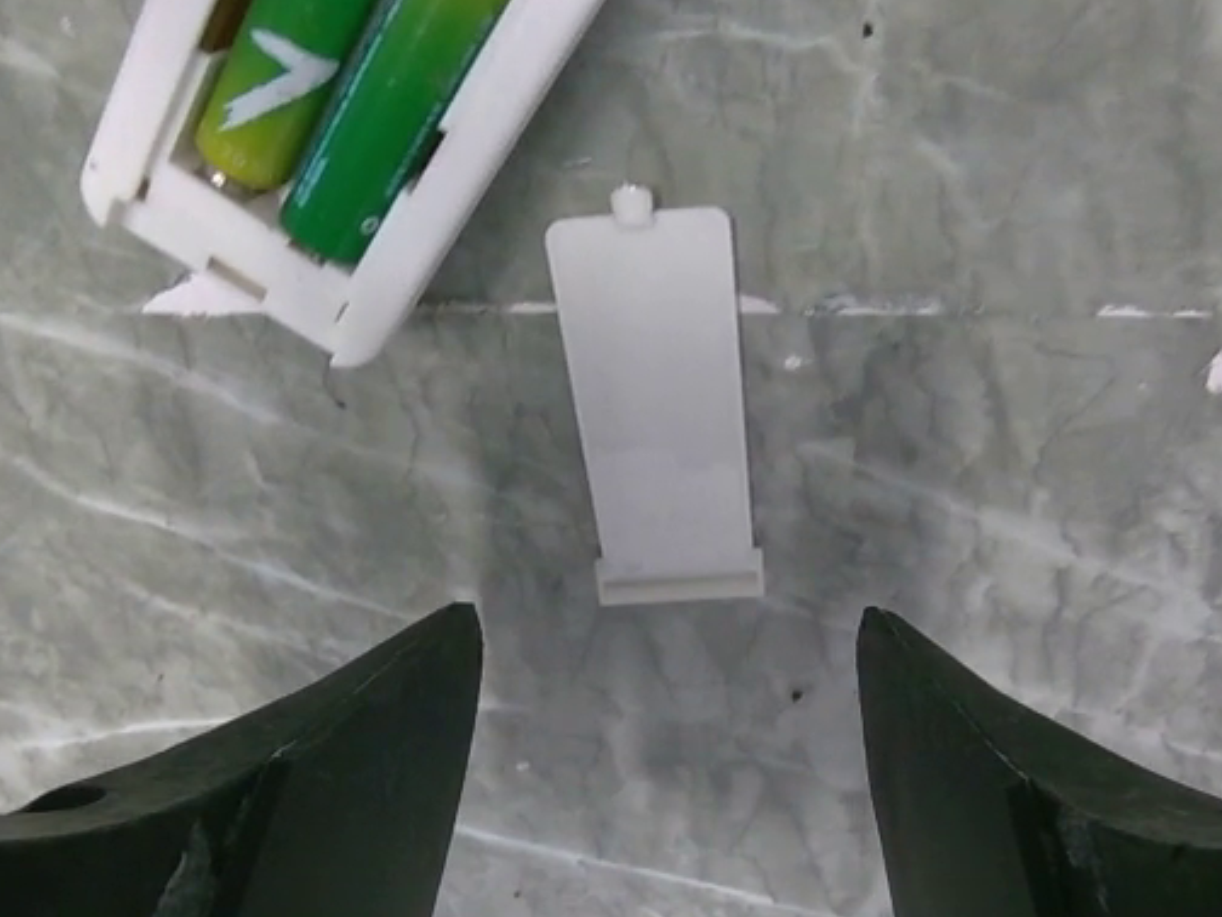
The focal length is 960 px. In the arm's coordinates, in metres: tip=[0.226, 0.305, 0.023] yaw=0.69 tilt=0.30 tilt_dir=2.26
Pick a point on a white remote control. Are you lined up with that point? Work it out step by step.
White remote control: pixel (231, 234)
Where the gripper would land: (665, 593)
Gap right in the image ≈ -0.045 m
Gap up in the image ≈ 0.066 m
Image right, in the arm's axes = (cos(yaw), sin(yaw)) = (cos(0.69), sin(0.69)) = (0.771, 0.637)
Image up, in the arm's axes = (-sin(yaw), cos(yaw)) = (-0.637, 0.771)
Move = gap right × image right + gap up × image up = -0.045 × (0.771, 0.637) + 0.066 × (-0.637, 0.771) = (-0.077, 0.022) m
Goal = tip + move = (0.226, 0.305) + (-0.077, 0.022) = (0.149, 0.327) m
Distance to move = √((-0.077)² + 0.022²) = 0.080 m
Lined up (within 0.02 m)? 0.080 ≥ 0.02, so no
